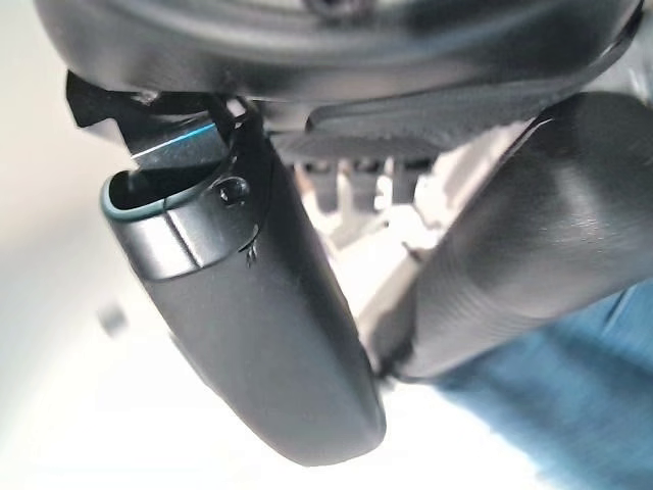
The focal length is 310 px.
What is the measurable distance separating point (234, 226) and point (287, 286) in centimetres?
1.8

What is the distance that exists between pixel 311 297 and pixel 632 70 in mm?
99

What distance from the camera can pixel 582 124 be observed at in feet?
0.217

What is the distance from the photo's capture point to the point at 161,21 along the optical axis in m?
0.045

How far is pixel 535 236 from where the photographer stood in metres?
0.096

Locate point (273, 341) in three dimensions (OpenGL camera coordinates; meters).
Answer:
(-0.013, -0.021, -0.076)

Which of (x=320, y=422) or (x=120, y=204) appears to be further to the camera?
(x=320, y=422)

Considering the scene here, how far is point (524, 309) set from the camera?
0.119 meters

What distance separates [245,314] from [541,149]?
81 millimetres

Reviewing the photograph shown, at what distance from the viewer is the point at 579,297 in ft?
0.342

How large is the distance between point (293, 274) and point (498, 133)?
6.1 centimetres

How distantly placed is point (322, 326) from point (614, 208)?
0.068 metres

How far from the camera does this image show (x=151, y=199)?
6.5 cm

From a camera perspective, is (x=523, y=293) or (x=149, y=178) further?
(x=523, y=293)

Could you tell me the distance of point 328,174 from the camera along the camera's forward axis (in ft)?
0.524

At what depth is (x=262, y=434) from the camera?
95 mm

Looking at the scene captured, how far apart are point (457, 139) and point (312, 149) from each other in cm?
4.1

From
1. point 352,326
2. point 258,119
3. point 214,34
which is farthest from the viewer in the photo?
point 352,326

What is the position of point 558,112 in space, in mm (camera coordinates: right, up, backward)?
(52, 32, -69)

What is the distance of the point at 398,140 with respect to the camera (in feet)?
0.269

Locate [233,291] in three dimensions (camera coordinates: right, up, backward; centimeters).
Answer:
(-2.0, -0.8, -6.7)

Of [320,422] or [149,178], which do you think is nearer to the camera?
[149,178]

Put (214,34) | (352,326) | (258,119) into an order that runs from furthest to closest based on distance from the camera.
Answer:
1. (352,326)
2. (258,119)
3. (214,34)
